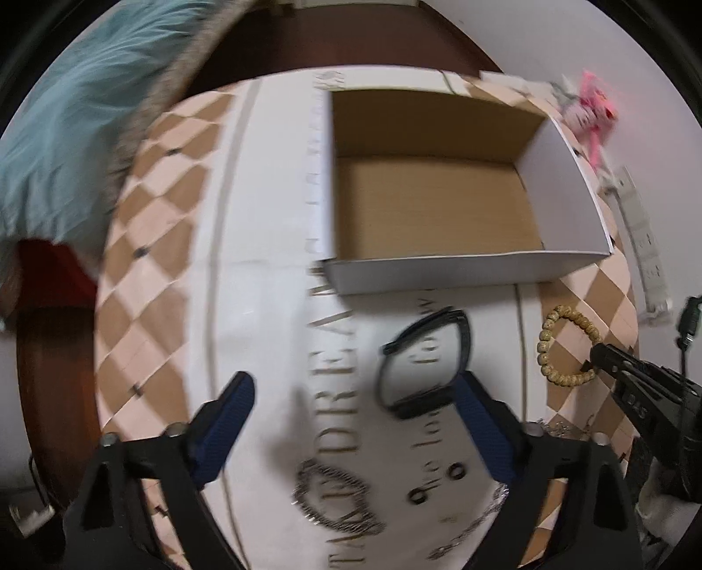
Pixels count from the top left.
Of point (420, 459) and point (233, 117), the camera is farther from point (233, 117).
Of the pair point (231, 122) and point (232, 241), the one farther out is point (231, 122).
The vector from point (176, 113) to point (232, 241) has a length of 23.7 centimeters.
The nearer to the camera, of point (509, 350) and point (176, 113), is point (509, 350).
